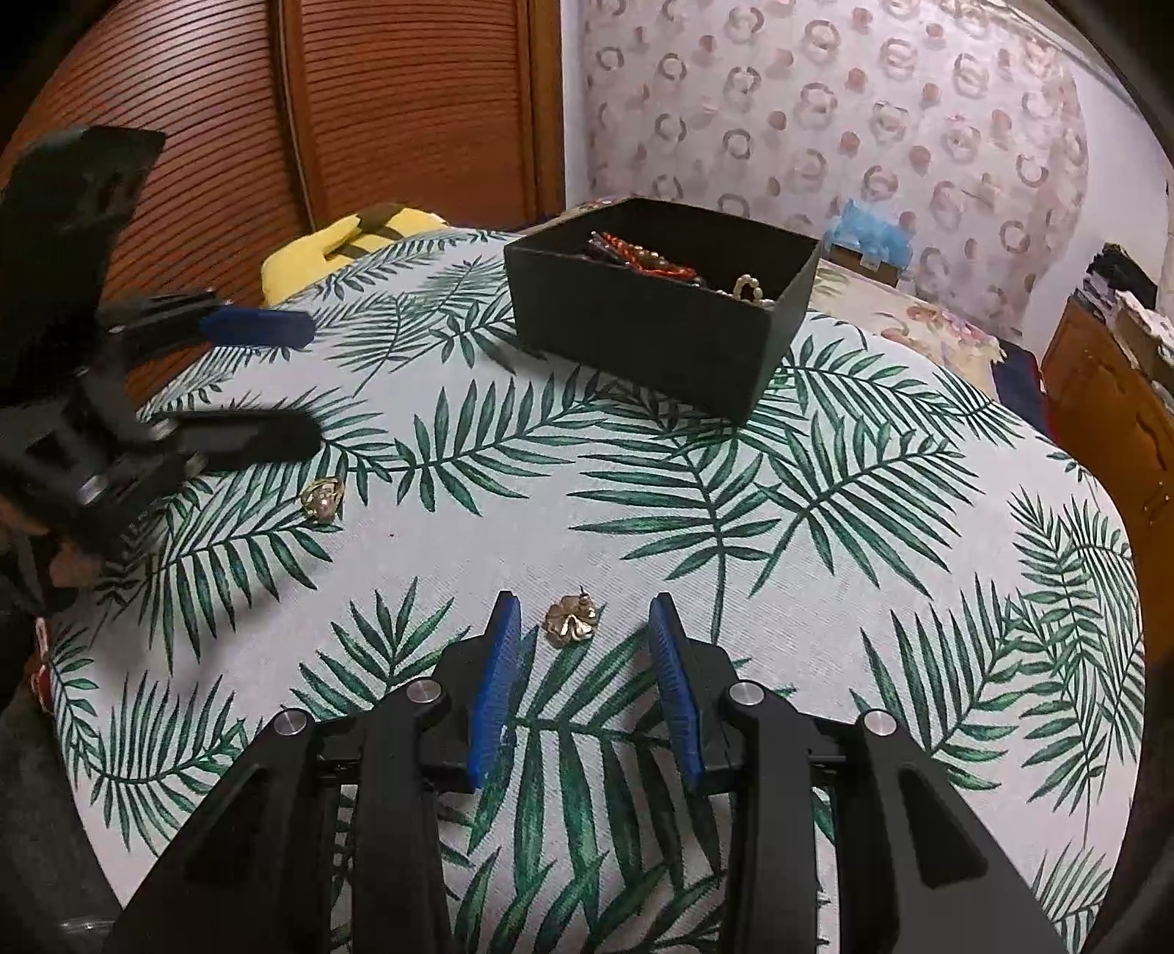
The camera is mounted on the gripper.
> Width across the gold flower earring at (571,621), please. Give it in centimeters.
Best guess: 1.8cm.
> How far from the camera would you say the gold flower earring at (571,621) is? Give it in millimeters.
129mm, roughly.
